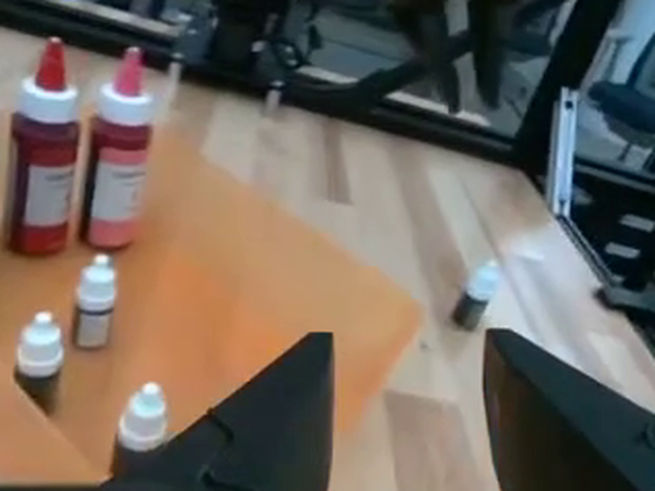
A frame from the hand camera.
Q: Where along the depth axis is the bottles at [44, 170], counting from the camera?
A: 0.369 m
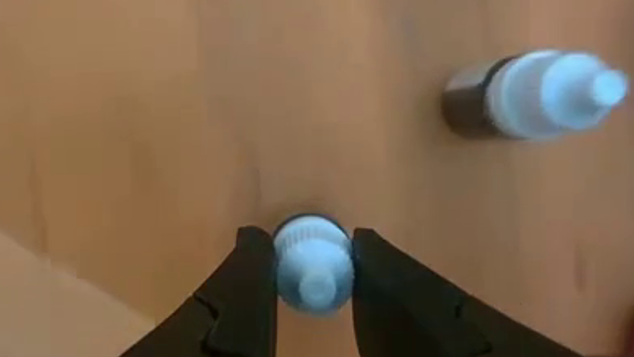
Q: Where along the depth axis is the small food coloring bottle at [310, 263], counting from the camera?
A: 0.094 m
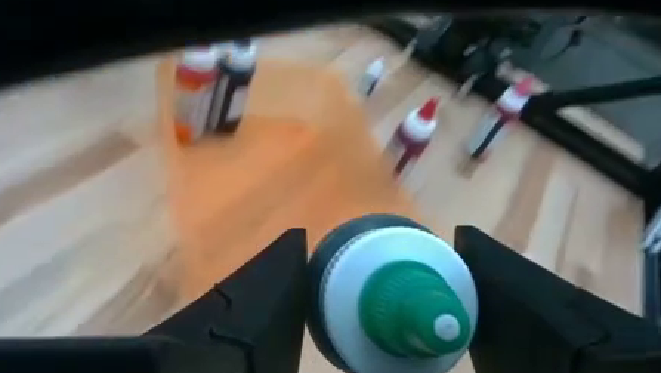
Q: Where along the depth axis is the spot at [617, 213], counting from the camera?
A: 0.662 m
